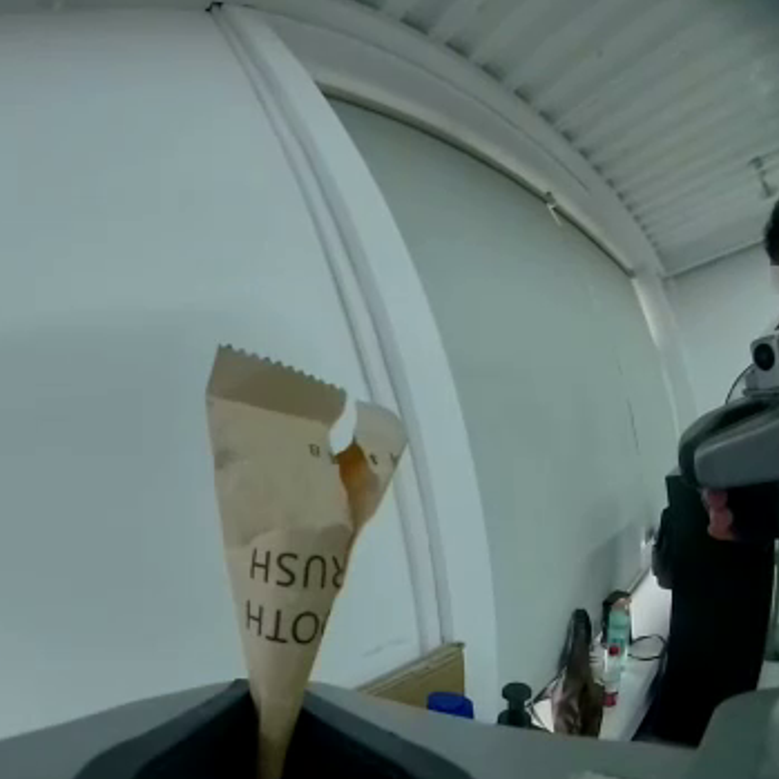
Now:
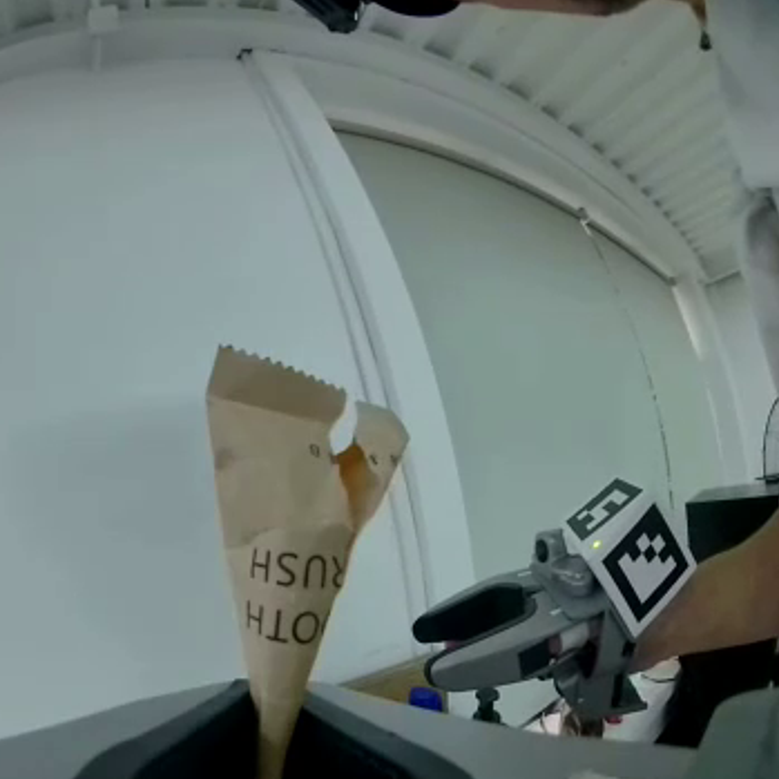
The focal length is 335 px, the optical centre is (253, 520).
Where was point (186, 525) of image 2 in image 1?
[108, 478]
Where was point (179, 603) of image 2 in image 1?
[100, 594]
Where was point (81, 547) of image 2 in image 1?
out of view
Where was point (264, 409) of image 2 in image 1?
moved
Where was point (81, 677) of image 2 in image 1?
out of view
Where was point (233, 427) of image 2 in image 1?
moved
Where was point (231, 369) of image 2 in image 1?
moved
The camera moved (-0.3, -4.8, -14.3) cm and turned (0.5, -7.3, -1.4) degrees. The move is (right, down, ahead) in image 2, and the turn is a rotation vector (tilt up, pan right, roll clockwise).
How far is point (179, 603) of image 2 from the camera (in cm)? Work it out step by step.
Match in image 1: (100, 594)
Lens distortion: too large to triangulate
Depth ≈ 45.2 cm
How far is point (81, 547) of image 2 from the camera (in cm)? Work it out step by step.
Match in image 1: out of view, so can't triangulate
Depth ≈ 43.2 cm
